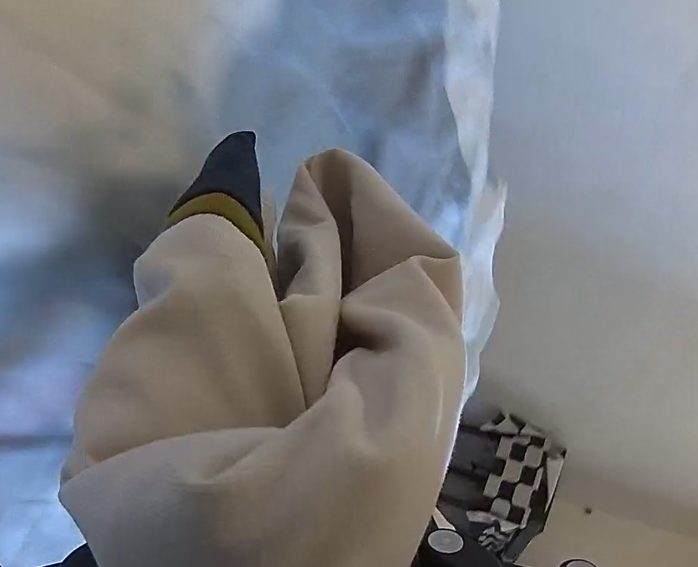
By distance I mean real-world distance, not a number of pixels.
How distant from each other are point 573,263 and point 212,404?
33.22 inches

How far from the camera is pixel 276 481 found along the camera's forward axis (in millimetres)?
62

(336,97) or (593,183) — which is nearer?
(336,97)

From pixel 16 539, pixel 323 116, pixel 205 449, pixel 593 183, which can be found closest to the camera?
pixel 205 449

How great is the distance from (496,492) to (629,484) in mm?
507

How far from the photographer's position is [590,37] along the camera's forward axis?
1.633 feet

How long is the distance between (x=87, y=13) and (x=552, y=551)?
73.30 inches

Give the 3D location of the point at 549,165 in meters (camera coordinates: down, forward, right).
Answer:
(-0.193, 0.681, 0.326)

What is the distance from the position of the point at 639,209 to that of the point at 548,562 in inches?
53.73

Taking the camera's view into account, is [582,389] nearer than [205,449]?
No

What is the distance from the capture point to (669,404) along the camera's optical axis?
900 millimetres

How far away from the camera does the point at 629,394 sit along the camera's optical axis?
95.1cm

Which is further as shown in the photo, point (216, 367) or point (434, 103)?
point (434, 103)

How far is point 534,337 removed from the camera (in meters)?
0.98

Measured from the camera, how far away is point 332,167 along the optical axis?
0.380 ft

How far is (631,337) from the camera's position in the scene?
83.6 centimetres

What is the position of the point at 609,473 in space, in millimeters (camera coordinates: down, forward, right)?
(573, 1232, 866)

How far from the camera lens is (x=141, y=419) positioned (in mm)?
73

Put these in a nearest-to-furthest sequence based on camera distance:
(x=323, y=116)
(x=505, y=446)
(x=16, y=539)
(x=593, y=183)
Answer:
(x=16, y=539)
(x=323, y=116)
(x=593, y=183)
(x=505, y=446)

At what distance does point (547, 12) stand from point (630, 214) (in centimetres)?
34.7

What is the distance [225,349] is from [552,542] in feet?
5.91

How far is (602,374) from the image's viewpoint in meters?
0.96

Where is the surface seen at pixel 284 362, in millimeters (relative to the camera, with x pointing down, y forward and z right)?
(15, 85, -12)
